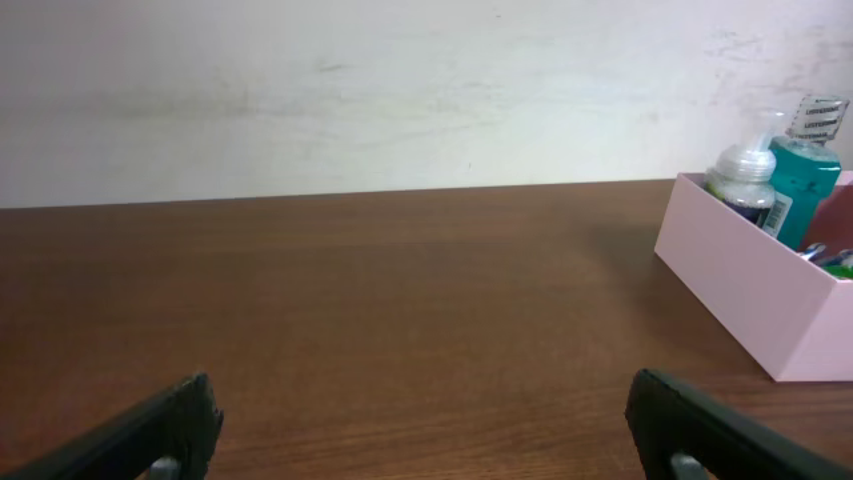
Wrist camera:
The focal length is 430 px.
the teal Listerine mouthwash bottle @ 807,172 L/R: Right.
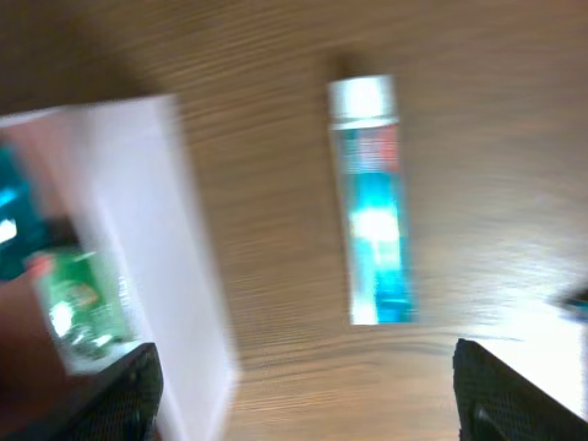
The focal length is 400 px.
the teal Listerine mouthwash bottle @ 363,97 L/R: Right.
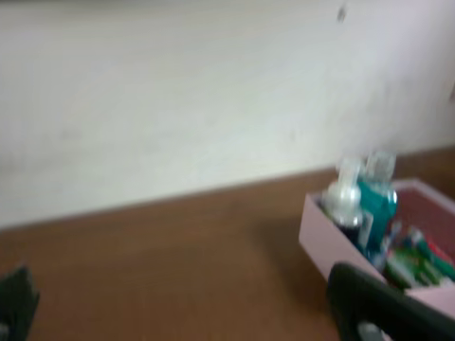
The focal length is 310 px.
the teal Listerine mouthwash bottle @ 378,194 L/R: Right.
